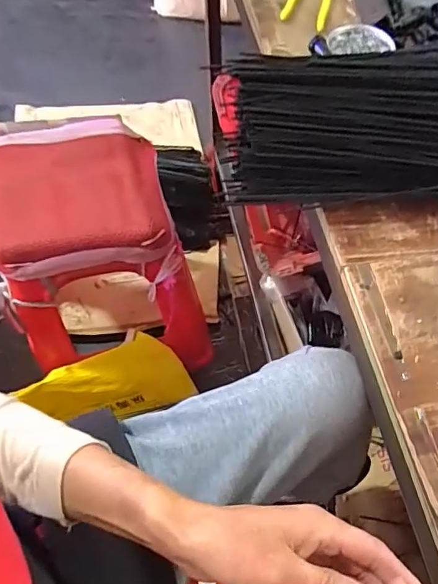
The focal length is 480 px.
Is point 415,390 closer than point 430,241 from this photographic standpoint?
Yes

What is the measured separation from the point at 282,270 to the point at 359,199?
44.3cm

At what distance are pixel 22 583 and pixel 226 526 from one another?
10.9 centimetres

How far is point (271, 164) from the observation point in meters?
0.510

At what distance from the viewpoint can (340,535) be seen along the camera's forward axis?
0.268 m

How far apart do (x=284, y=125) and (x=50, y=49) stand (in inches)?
63.09

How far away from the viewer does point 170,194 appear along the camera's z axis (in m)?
1.408

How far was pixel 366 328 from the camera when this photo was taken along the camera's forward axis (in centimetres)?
44.9

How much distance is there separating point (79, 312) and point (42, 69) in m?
0.960

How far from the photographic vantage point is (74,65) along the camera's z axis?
1832 mm

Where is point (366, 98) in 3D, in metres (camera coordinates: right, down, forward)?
(0.152, -0.183, 0.492)

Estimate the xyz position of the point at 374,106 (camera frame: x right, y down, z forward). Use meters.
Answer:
(0.160, -0.177, 0.491)

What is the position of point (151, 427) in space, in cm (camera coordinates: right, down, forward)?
(-6.4, 14.4, 49.1)

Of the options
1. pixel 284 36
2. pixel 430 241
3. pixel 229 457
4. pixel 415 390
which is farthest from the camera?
pixel 284 36

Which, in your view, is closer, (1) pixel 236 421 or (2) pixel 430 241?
(1) pixel 236 421

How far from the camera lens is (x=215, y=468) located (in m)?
0.446

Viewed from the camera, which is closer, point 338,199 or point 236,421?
point 236,421

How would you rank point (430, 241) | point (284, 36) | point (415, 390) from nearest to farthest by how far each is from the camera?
1. point (415, 390)
2. point (430, 241)
3. point (284, 36)

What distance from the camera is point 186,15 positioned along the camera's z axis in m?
1.944

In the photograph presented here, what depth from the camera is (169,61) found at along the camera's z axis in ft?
6.087

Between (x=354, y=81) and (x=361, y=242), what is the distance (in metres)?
0.155

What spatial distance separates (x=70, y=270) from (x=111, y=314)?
39.8cm

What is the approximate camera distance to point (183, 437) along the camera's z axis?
0.463 m
